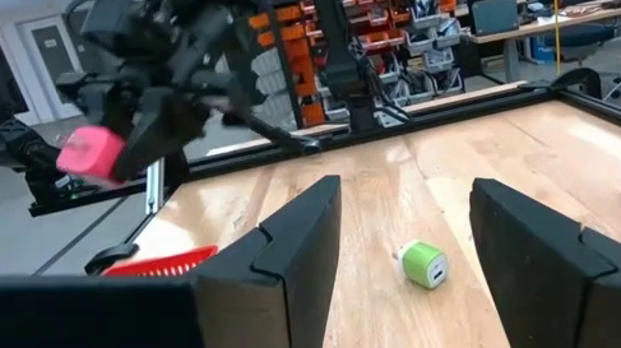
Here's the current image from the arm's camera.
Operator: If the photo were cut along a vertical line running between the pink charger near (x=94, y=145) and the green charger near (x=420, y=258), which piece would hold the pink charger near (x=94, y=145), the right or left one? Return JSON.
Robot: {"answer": "left"}
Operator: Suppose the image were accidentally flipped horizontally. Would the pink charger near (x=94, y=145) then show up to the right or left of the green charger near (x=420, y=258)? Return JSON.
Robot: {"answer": "right"}
